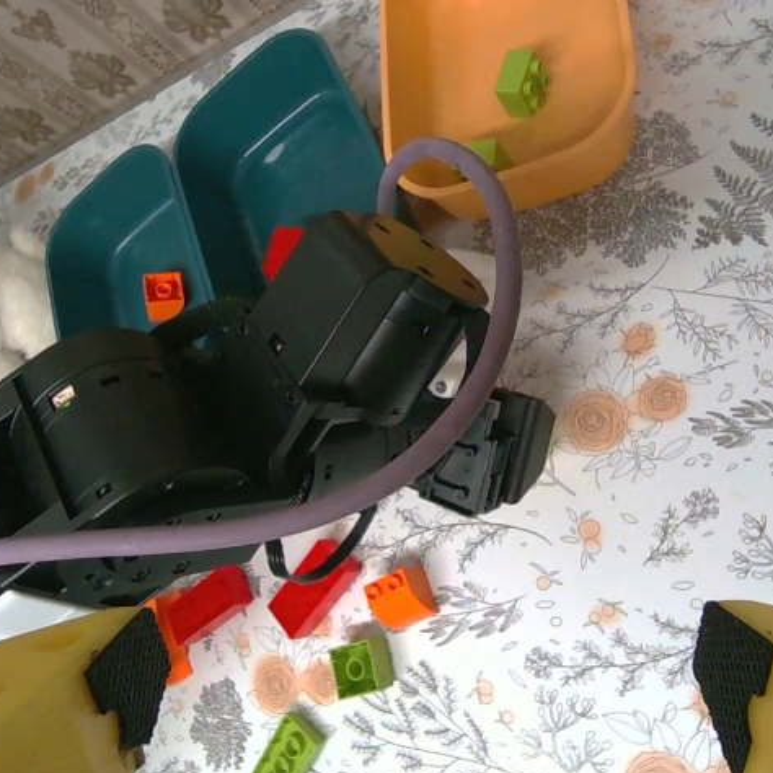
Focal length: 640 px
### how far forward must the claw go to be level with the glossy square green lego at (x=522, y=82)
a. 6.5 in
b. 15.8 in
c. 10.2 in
b.

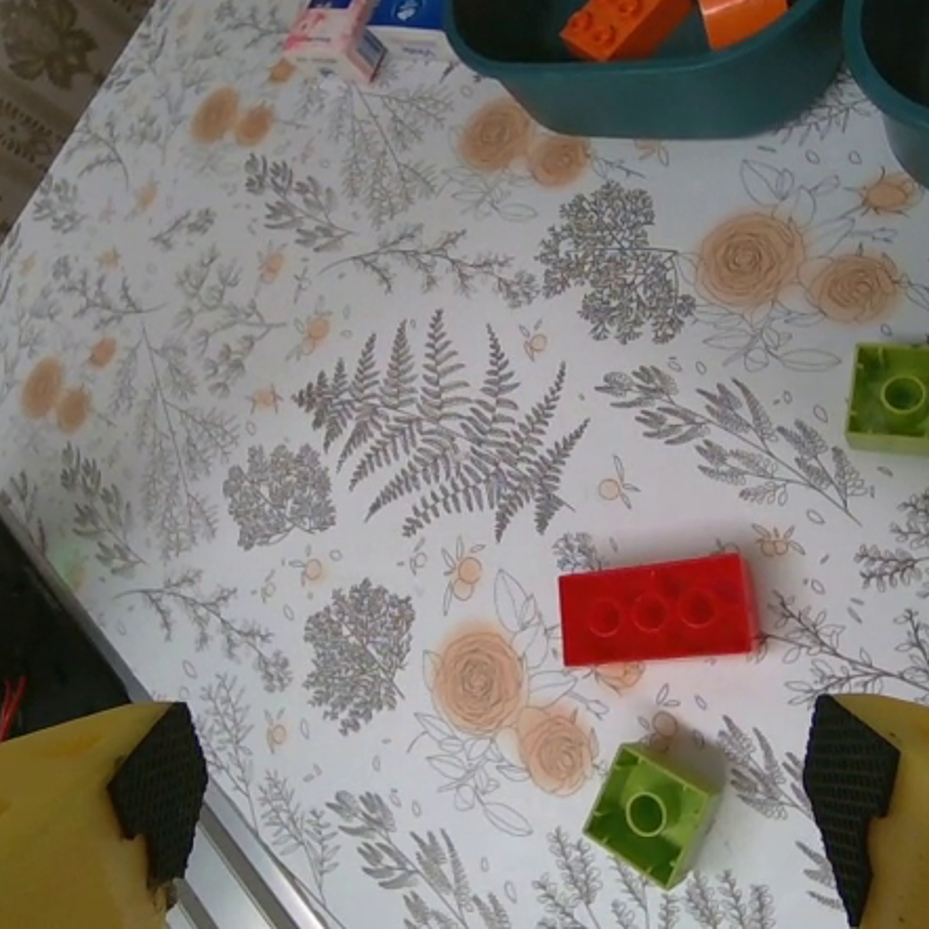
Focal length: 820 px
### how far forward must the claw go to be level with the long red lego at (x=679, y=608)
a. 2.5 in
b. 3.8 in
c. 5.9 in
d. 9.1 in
c.

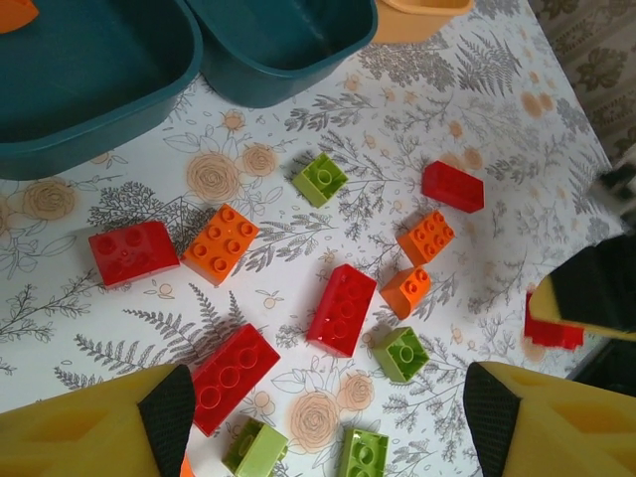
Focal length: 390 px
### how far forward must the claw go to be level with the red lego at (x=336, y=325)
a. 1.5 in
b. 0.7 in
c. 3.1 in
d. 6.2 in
d.

